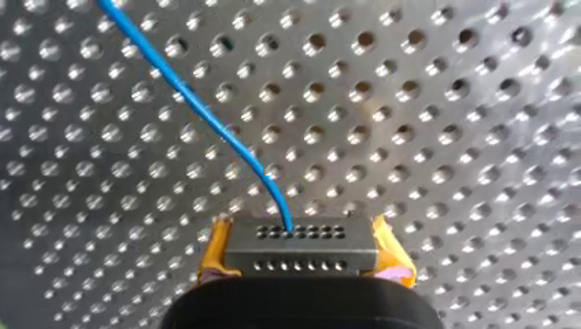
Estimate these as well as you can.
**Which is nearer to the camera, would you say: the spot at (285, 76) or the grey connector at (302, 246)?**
grey connector at (302, 246)

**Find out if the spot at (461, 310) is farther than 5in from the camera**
Yes

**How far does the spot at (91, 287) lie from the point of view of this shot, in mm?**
260

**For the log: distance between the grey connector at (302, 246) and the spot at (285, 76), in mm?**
93

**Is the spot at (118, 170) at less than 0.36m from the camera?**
Yes

